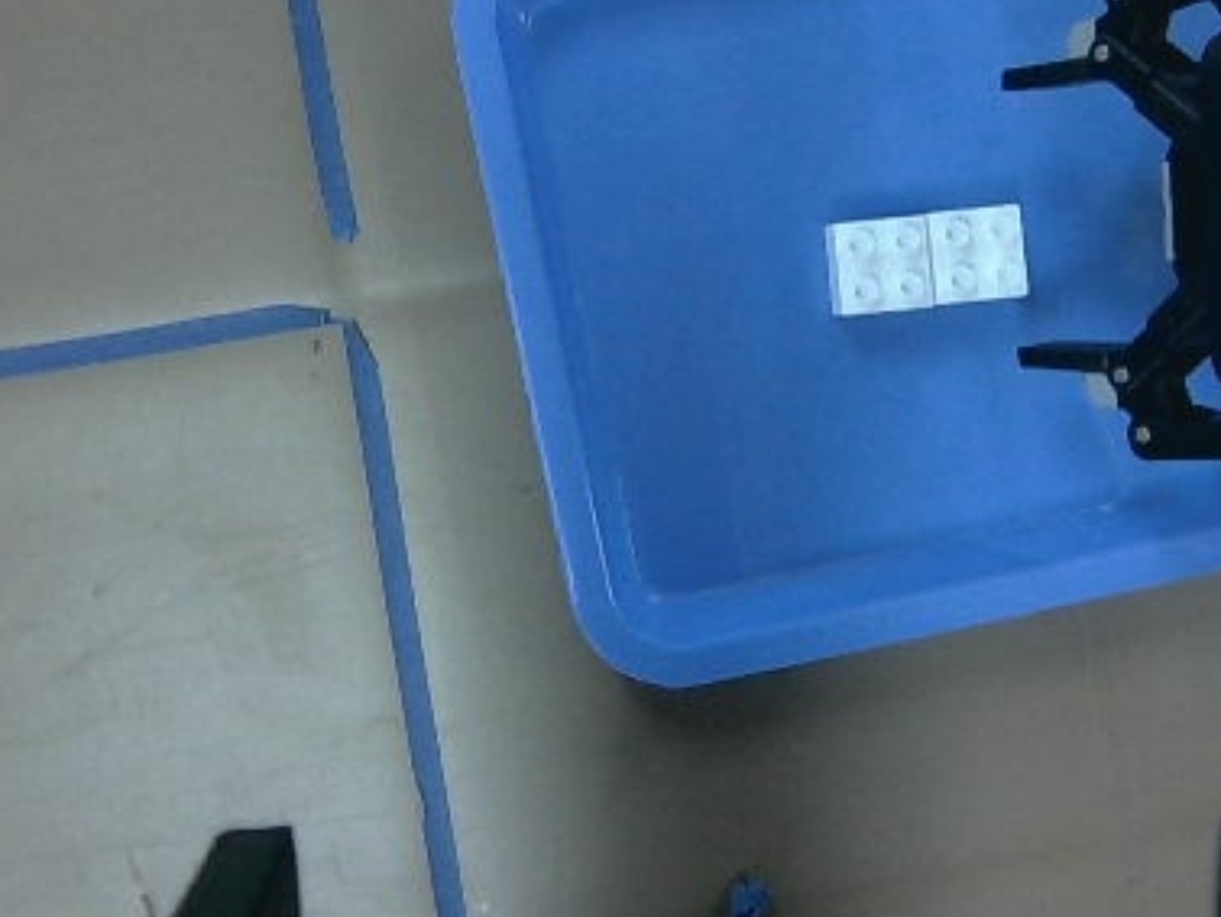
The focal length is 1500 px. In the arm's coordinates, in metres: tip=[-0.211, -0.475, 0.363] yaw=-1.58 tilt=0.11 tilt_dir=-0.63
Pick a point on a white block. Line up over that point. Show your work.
White block: at (876, 254)
Going straight down, the gripper lands at: (621, 447)
Gap right in the image ≈ 0.087 m
Gap up in the image ≈ 0.067 m
Image right, in the arm's axes = (cos(yaw), sin(yaw)) = (cos(-1.58), sin(-1.58)) = (-0.009, -1.000)
Image up, in the arm's axes = (-sin(yaw), cos(yaw)) = (1.000, -0.009)
Move = gap right × image right + gap up × image up = 0.087 × (-0.009, -1.000) + 0.067 × (1.000, -0.009) = (0.066, -0.088) m
New position = tip + move = (-0.211, -0.475) + (0.066, -0.088) = (-0.145, -0.563) m
Length of the move = √(0.066² + (-0.088)²) = 0.110 m
Already lined up (within 0.02 m)? 0.110 ≥ 0.02, so no
